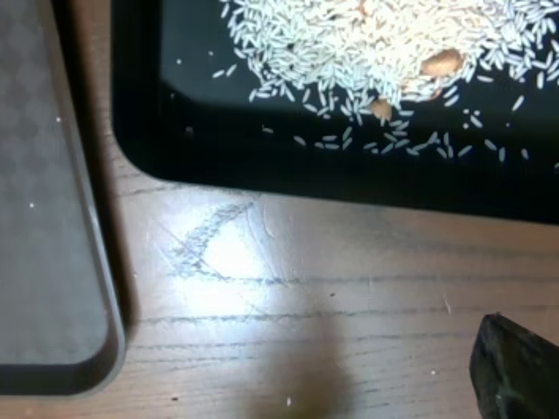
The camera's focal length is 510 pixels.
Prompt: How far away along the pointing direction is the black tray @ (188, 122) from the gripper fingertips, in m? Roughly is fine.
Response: 0.16 m

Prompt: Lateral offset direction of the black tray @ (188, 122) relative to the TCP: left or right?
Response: left

